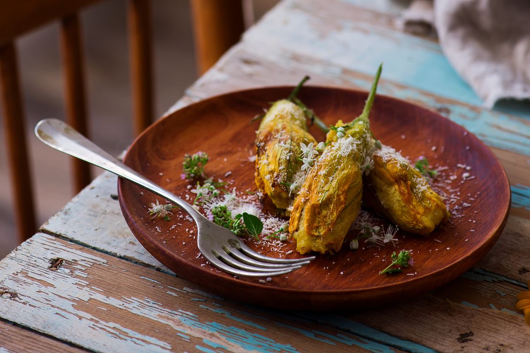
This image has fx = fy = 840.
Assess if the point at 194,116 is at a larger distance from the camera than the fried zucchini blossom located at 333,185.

yes

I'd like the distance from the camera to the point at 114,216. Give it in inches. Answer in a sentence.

From where the picture was taken, the point at 114,216 is about 21.2 in away.

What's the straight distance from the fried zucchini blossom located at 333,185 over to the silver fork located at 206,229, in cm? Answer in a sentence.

The fried zucchini blossom located at 333,185 and the silver fork located at 206,229 are 7.8 cm apart.

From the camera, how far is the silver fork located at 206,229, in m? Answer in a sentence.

The z-distance from the camera to the silver fork located at 206,229 is 0.490 m.

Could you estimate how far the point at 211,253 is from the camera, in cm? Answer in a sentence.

The camera is separated from the point at 211,253 by 47.8 cm.

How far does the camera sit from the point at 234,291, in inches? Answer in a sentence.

From the lens, the point at 234,291 is about 18.1 in away.

